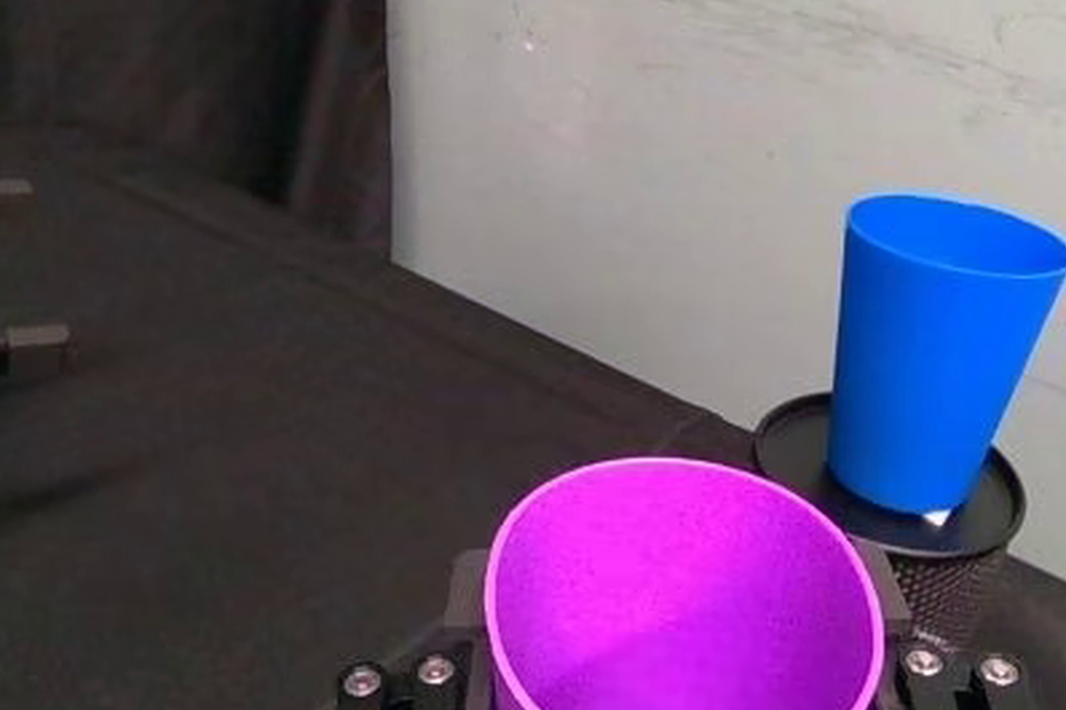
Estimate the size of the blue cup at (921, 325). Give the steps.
True span ≈ 9.8 cm
Opposite edges: (851, 488), (974, 205)
Apparent span = √((974 − 851)² + (488 − 205)²) = 309 px
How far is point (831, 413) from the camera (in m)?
0.33
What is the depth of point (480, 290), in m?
1.04
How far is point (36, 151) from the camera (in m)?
0.76
